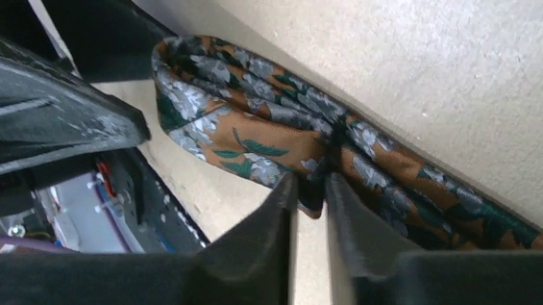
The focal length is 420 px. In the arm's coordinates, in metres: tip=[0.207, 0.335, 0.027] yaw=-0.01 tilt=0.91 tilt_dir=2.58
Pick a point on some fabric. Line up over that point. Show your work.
Fabric: pixel (253, 120)
Where the gripper would land: (343, 164)
Offset right in the image ≈ -0.016 m
Offset up in the image ≈ 0.022 m
Image right, in the arm's axes = (cos(yaw), sin(yaw)) = (cos(-0.01), sin(-0.01)) = (1.000, -0.010)
Image up, in the arm's axes = (-sin(yaw), cos(yaw)) = (0.010, 1.000)
Move = offset right × image right + offset up × image up = -0.016 × (1.000, -0.010) + 0.022 × (0.010, 1.000) = (-0.016, 0.022) m
Goal = tip + move = (0.207, 0.335) + (-0.016, 0.022) = (0.191, 0.357) m
Length of the move = √((-0.016)² + 0.022²) = 0.027 m
Lined up to begin with (within 0.02 m)? 0.027 ≥ 0.02, so no
